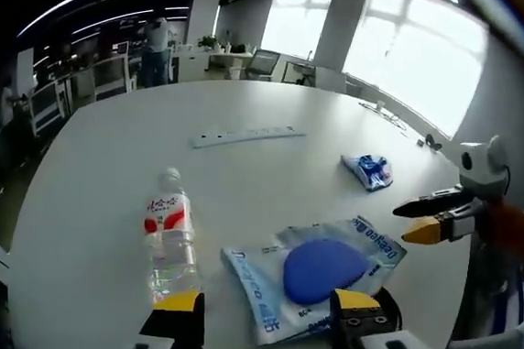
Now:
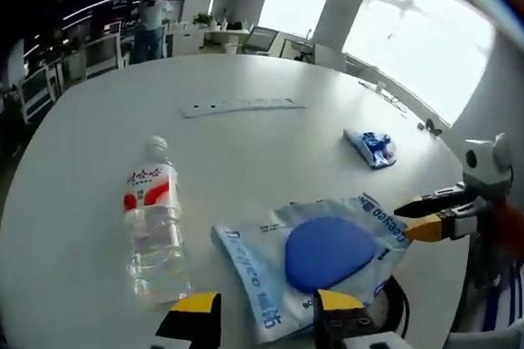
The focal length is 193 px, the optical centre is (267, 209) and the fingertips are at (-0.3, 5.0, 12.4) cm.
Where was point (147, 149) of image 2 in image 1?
[162, 179]
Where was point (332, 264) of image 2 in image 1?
[325, 279]
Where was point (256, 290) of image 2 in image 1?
[258, 301]
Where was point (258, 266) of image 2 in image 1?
[260, 281]
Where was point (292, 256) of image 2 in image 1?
[290, 273]
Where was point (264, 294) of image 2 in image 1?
[265, 305]
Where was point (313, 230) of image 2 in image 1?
[309, 250]
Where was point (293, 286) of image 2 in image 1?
[290, 298]
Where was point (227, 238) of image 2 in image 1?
[234, 258]
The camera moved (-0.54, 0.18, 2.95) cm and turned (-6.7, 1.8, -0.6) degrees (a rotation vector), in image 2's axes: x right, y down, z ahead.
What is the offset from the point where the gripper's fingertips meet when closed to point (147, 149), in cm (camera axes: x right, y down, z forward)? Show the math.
Same point in image 1: (162, 179)
Lens distortion: too large to triangulate
Depth by eye ~ 17.3 cm
Right of the camera ~ -13.0 cm
Down from the camera ~ -6.5 cm
Offset = (right, down, depth) - fingertips = (-13.0, -6.5, 17.3) - (-0.3, 5.0, 12.4) = (-12.7, -11.5, 4.9) cm
Between the fingers? no
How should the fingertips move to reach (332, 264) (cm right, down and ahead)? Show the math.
Same point in image 1: (325, 279)
Lens distortion: small
Corrected for the turn = (325, 279) rotated by (6.7, -1.8, 0.6) degrees = (316, 254)
Parallax in x = 316 - 332 = -16 px
Pixels from centre = 316 - 267 = 49 px
Depth = (focal length * move right - pixels from centre * move ahead) / parallax = (193 * (-0.54) - 49 * 2.95) / (-16) = (-104.22 - 144.55) / (-16) = -248.77 / (-16) = 15.5 cm
Right of the camera ~ 5.6 cm
Down from the camera ~ 4.8 cm
Offset = (right, down, depth) - fingertips = (5.6, 4.8, 15.5) - (-0.3, 5.0, 12.4) = (5.9, -0.2, 3.1) cm
Between the fingers? no
